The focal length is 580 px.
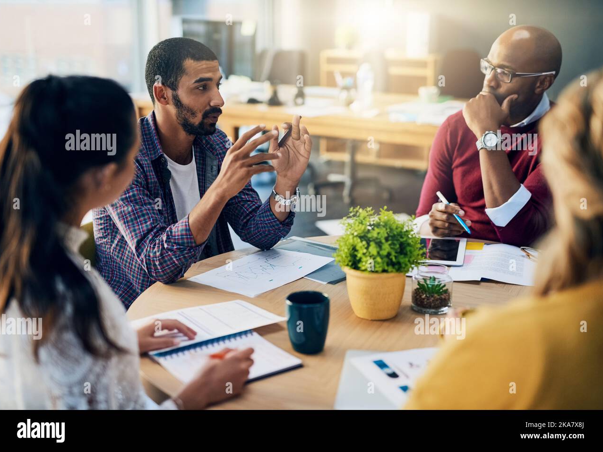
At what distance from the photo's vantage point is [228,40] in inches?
166

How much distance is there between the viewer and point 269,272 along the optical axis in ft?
4.87

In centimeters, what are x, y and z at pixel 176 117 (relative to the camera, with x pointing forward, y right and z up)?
(177, -38, 33)

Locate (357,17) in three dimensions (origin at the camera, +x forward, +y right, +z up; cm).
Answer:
(652, 62, 235)

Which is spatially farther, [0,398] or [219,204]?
[219,204]

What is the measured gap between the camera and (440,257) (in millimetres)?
1552

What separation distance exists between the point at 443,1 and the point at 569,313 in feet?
20.0

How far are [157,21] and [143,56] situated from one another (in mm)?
333

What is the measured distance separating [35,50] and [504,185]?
11.9 ft

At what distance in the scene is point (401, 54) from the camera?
606 centimetres

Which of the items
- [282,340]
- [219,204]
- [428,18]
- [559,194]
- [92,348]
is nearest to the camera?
[559,194]

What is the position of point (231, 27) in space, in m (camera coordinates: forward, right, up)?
(4.18, -0.50, 1.43)

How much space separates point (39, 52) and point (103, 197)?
372 cm

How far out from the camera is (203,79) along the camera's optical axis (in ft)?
5.94

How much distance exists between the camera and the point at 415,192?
5.18 meters

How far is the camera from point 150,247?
4.70 feet

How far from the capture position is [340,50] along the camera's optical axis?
630 centimetres

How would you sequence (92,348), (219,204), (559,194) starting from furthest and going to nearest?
(219,204) → (92,348) → (559,194)

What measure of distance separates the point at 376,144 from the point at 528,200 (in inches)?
172

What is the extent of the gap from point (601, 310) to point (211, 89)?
144cm

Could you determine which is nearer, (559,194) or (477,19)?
(559,194)

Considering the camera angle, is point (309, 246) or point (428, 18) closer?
point (309, 246)

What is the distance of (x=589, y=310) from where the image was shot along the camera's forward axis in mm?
645
